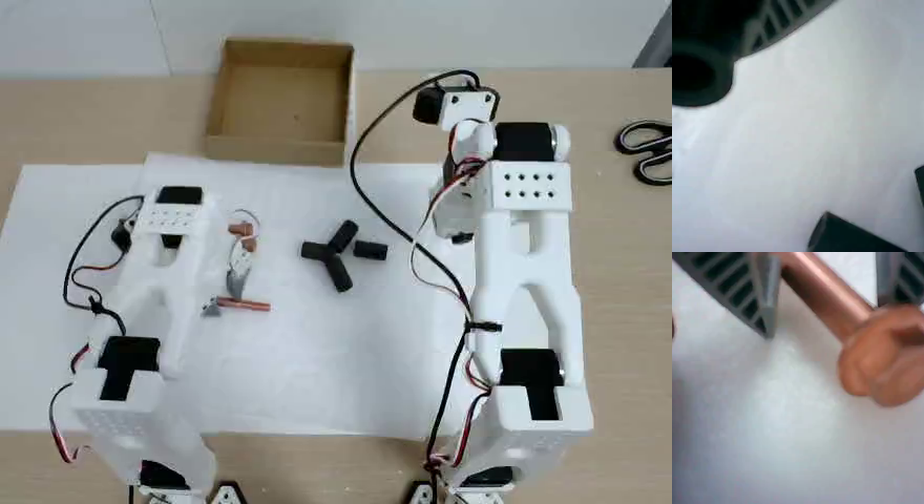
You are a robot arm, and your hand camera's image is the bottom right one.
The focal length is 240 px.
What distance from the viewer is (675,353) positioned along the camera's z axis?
134 mm

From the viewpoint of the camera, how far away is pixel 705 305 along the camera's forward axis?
113 millimetres

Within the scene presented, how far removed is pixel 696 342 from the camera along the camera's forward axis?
0.127 metres

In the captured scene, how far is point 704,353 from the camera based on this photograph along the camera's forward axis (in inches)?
5.11

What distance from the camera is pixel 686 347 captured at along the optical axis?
13.0cm

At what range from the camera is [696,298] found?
113 millimetres

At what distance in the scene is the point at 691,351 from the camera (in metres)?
0.131
